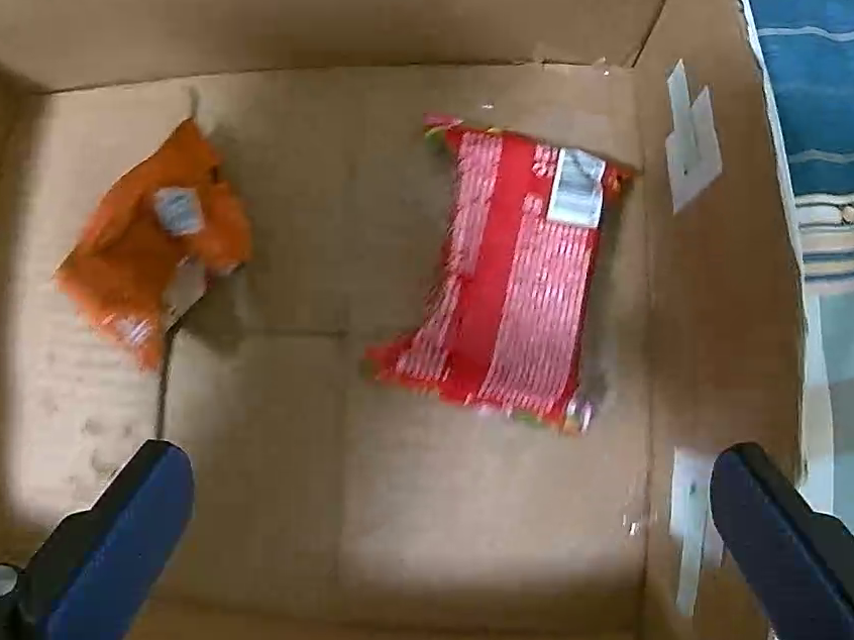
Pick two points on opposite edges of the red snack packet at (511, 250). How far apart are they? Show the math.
True size ≈ 9.6 cm
Opposite edges: (473, 405), (539, 142)
Size in the image = √((539 - 473)² + (405 - 142)²) = 271 px
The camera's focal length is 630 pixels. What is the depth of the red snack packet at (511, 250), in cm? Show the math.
Depth = focal length × true size / size in the image = 630 × 9.6 / 271 = 22.3 cm
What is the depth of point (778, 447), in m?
0.133
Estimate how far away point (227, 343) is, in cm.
24.4
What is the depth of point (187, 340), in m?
0.244
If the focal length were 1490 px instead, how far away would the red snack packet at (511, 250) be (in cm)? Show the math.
Depth = focal length × true size / size in the image = 1490 × 9.6 / 271 = 52.8 cm
